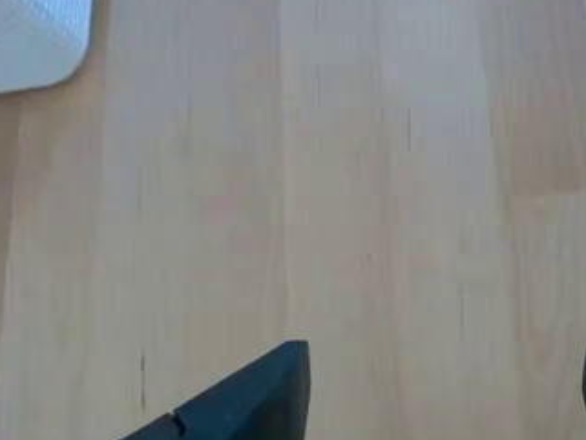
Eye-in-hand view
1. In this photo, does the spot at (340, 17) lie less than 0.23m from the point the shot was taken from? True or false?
False
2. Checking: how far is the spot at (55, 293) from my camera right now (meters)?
The depth is 0.292m.
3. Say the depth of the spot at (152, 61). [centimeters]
I'd estimate 31.7cm.
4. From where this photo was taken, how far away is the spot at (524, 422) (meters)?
About 0.217m from the camera.
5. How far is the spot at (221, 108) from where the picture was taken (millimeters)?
Close to 298mm.
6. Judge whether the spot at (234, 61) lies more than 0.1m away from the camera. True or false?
True
